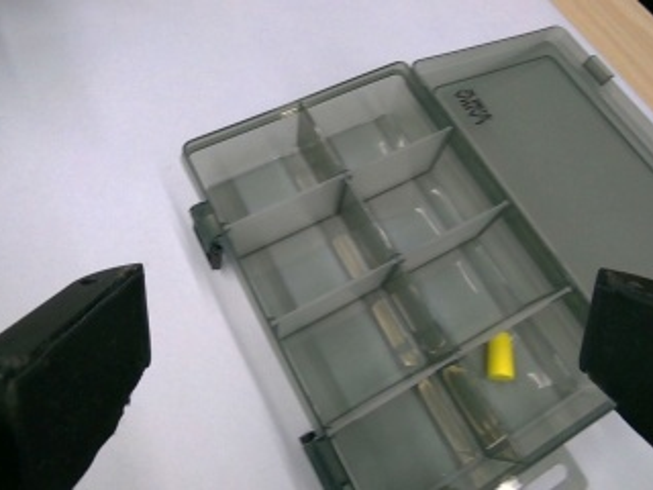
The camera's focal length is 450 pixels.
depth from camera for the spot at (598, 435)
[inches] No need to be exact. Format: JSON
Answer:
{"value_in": 9}
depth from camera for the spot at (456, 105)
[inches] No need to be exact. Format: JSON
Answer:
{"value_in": 10}
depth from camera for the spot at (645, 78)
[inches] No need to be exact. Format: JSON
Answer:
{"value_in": 13}
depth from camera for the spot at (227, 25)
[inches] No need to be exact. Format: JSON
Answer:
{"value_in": 12}
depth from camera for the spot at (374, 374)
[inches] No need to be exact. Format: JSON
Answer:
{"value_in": 9}
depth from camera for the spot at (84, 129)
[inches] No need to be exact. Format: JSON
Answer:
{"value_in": 10}
